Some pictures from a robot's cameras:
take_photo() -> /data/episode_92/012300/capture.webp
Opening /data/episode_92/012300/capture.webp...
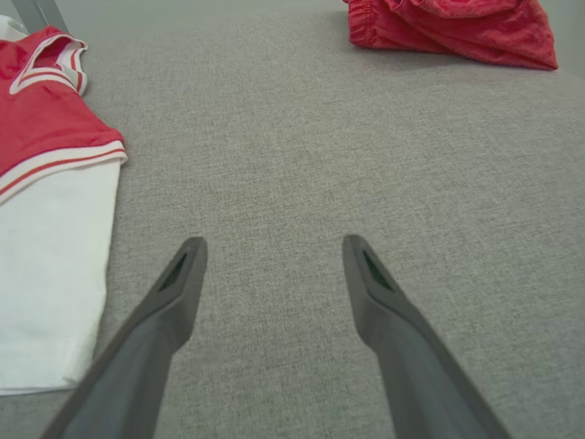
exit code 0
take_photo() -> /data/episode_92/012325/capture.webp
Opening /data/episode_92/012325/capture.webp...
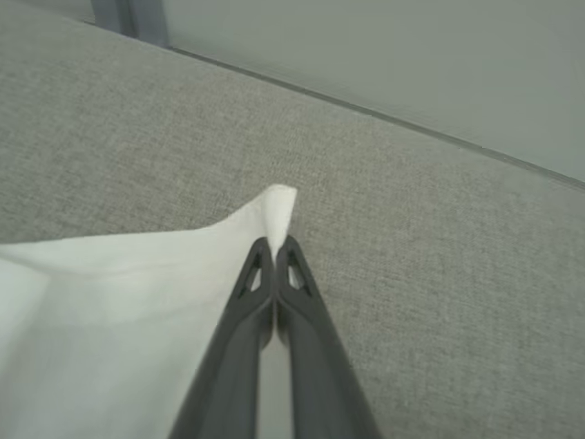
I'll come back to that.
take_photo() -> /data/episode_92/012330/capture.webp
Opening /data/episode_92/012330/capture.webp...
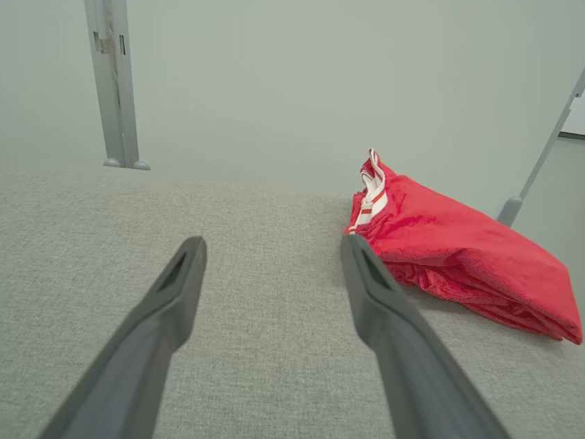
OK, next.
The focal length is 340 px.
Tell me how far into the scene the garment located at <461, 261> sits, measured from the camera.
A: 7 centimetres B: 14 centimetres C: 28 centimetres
C
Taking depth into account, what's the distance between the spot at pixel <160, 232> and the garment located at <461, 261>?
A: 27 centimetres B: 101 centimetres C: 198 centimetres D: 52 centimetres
A
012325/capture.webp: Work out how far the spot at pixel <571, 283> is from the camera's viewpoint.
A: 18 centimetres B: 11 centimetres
A
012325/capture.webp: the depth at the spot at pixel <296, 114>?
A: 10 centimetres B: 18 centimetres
B
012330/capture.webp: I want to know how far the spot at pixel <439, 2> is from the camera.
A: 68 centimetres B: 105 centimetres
A
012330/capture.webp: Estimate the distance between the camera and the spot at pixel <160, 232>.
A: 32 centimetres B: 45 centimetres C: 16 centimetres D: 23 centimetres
A
